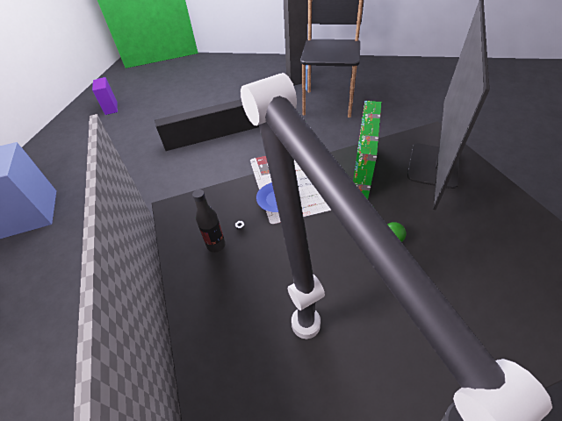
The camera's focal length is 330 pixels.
How far away from the viewer does the box at (x=367, y=146) sit? In mm, please. Format: JSON

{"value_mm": 1010}

Is the spot at pixel (x=394, y=247) farther from the camera than the spot at pixel (x=201, y=227), or is it the other way around? Format: JSON

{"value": "spot at pixel (x=201, y=227)"}

Find the distance between the spot at pixel (x=212, y=249) and the camera. In mm, please. Format: JSON

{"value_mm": 1010}

Pick the nearer of the bottle at (x=208, y=223) and the spot at pixel (x=306, y=172). Format: JSON

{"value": "spot at pixel (x=306, y=172)"}

Which has the larger distance to the camera, the monitor at (x=456, y=114) or the spot at pixel (x=7, y=374)? Format: JSON

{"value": "spot at pixel (x=7, y=374)"}

